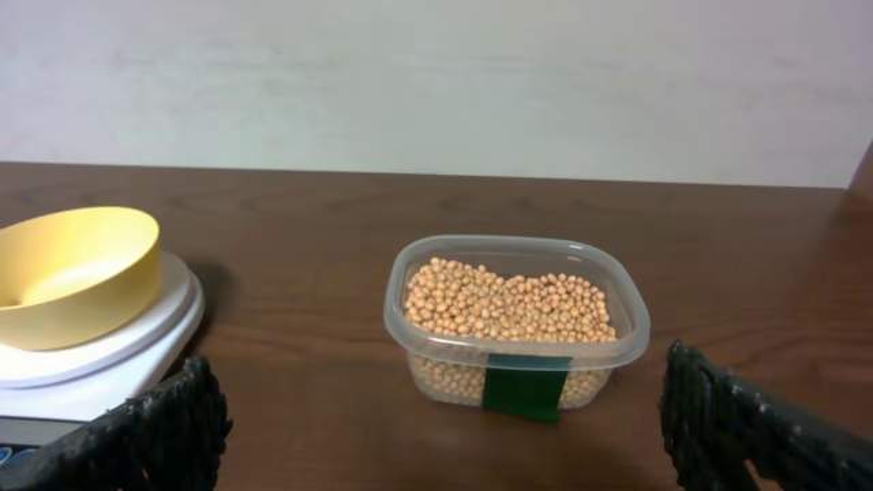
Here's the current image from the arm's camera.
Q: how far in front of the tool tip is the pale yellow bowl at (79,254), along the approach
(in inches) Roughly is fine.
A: The pale yellow bowl at (79,254) is 9 in ahead.
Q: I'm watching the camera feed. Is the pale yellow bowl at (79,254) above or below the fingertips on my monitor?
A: The pale yellow bowl at (79,254) appears above the fingertips in the photo.
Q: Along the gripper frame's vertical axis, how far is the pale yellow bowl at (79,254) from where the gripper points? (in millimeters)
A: The TCP, moving up or down in the end effector's frame to center on the pale yellow bowl at (79,254), needs to go 75 mm down.
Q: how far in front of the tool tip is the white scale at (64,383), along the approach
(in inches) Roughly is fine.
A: The white scale at (64,383) is 6 in ahead.
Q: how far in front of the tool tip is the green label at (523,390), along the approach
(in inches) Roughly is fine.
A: The green label at (523,390) is 5 in ahead.
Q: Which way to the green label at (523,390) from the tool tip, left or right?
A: Right!
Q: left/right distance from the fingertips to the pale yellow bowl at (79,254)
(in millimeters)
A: I'd say 269 mm to the left.
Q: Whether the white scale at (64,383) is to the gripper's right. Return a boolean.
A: false
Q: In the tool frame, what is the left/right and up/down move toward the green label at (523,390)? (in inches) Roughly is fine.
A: To line the gripper up with the green label at (523,390) in its own frame, it should move 2 in to the right and 5 in down.
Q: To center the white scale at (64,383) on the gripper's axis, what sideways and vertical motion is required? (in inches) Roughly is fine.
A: The alignment correction needed for the white scale at (64,383) in the gripper's own frame is 9 in to the left and 5 in down.
